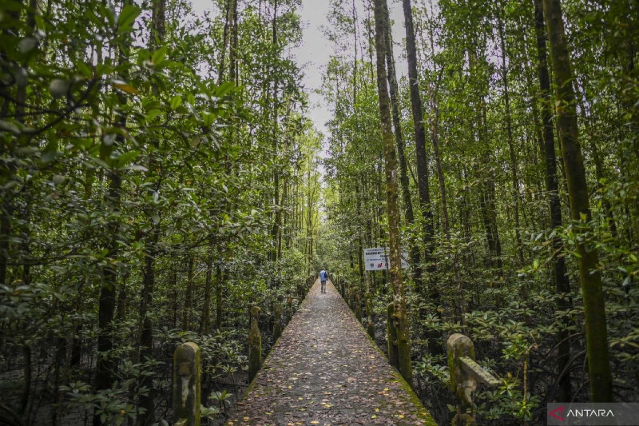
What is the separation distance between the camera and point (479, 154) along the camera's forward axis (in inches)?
291

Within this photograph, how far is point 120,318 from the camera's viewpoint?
5.48 meters

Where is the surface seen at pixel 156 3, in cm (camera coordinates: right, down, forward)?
(-297, -381, 550)

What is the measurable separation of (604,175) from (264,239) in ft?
22.4

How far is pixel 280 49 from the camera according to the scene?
7.66 m

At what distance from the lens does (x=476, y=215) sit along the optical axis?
1168 cm

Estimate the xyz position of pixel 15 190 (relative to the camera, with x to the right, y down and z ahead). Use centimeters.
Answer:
(-211, -15, 209)

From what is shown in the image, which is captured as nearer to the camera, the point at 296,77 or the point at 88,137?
the point at 88,137

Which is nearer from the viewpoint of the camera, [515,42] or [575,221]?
[575,221]

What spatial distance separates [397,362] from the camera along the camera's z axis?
7.03m

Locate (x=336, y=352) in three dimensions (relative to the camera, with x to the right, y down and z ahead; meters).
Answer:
(0.49, 3.92, 8.48)

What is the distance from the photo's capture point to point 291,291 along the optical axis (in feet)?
53.2

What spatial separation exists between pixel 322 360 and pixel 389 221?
4137 millimetres

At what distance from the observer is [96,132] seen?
1924 mm

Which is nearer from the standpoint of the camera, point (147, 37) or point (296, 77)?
point (147, 37)

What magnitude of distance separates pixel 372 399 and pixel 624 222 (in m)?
5.42

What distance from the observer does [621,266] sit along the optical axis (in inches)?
99.1

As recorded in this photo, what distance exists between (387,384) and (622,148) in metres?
5.44

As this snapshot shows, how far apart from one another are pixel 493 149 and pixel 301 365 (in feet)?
23.7

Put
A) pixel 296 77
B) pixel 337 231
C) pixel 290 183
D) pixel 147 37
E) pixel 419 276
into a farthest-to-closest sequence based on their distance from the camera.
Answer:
pixel 337 231, pixel 290 183, pixel 419 276, pixel 296 77, pixel 147 37

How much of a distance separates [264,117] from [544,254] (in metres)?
6.54

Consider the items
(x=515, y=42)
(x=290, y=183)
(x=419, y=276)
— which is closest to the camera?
(x=515, y=42)

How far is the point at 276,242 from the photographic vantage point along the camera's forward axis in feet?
46.0
